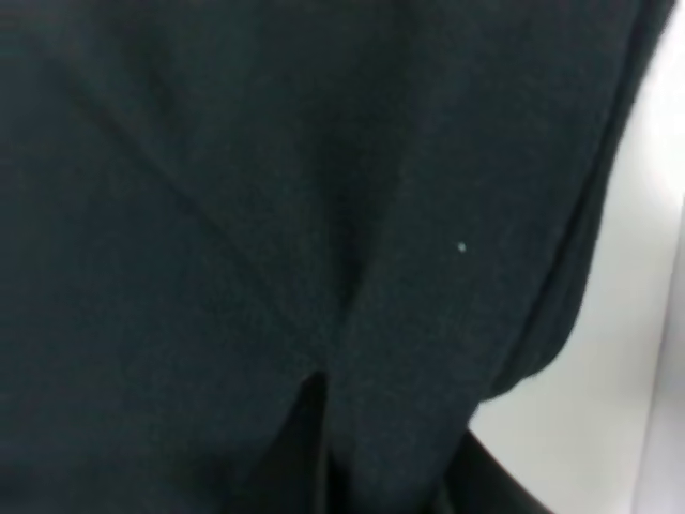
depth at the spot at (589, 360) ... 29.6 cm
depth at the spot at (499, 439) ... 29.5 cm
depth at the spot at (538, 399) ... 29.5 cm
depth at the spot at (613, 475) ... 31.3 cm
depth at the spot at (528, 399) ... 29.3 cm
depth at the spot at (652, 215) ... 28.8 cm
